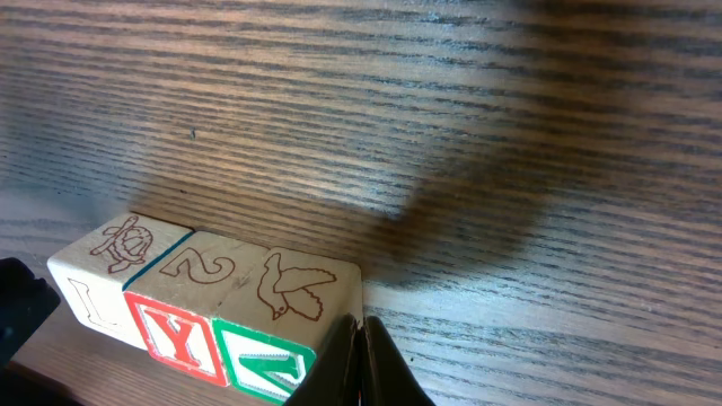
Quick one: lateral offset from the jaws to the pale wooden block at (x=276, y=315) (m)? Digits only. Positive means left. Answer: 0.020
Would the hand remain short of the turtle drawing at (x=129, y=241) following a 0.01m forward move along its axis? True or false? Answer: true
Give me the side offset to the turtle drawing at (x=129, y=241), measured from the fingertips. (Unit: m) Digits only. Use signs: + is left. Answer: 0.073
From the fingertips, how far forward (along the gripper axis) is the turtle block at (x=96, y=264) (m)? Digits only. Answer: 0.017
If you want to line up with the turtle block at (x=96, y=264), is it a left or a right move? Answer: left
